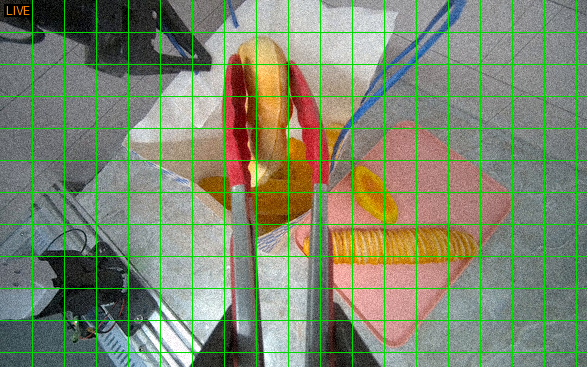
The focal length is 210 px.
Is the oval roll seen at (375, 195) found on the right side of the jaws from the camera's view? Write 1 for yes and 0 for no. 1
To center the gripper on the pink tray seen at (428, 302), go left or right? right
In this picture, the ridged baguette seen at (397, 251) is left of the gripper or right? right
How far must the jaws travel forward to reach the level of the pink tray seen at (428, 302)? 19.6 centimeters
